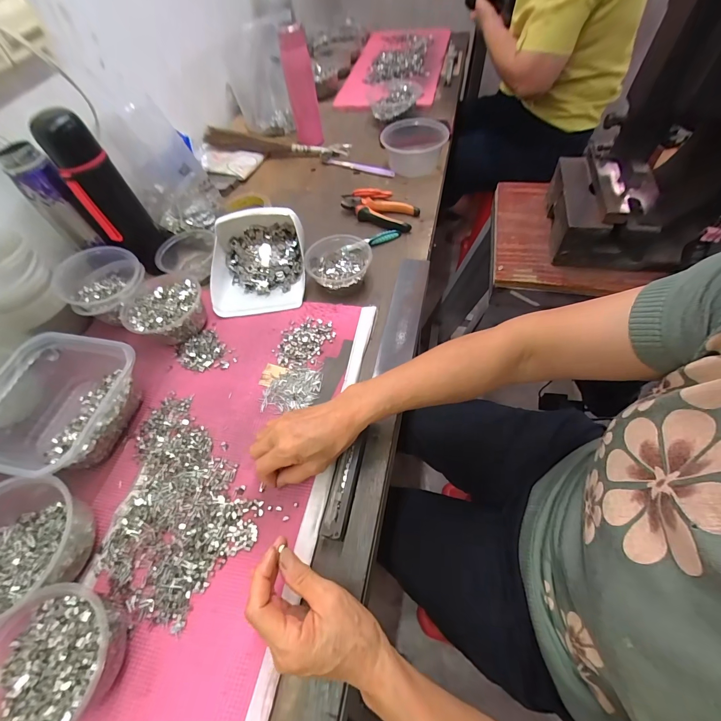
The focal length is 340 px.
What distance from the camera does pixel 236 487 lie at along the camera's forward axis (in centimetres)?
40.2

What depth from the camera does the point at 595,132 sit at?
100.9 centimetres

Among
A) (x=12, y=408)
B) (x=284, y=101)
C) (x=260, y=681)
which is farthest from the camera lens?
(x=284, y=101)

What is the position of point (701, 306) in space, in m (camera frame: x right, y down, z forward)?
(0.247, -0.039, 0.248)

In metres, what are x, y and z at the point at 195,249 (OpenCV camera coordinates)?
(-0.319, -0.213, 0.661)

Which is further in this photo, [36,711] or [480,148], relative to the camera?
[480,148]

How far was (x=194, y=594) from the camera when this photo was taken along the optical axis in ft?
1.138

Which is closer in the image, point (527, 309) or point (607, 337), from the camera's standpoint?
point (607, 337)

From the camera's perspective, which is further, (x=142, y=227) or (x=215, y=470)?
(x=142, y=227)

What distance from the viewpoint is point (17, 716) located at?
27.6 cm

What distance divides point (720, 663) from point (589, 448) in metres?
0.295

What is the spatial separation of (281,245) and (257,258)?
46 millimetres

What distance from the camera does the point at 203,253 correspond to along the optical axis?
2.102 feet

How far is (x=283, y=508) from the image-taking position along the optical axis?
386 mm

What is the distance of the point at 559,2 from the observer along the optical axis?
30.47 inches

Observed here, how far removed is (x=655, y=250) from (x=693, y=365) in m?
0.416

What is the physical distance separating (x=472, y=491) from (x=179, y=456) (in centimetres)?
46.2

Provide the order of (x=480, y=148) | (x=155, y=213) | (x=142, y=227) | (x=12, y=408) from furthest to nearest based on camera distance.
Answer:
(x=480, y=148)
(x=155, y=213)
(x=142, y=227)
(x=12, y=408)

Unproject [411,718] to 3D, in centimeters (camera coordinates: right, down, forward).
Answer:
(3.9, 27.1, 25.9)

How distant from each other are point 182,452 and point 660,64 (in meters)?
0.770

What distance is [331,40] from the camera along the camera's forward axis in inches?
44.92

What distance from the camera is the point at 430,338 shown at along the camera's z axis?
4.056 ft

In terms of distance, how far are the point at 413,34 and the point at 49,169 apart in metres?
1.219
